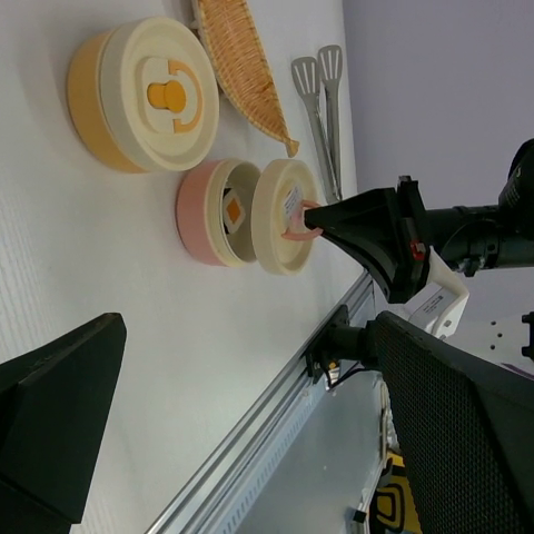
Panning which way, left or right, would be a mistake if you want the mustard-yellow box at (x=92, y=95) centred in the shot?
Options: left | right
right
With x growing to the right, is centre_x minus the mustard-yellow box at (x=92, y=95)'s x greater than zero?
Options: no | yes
yes
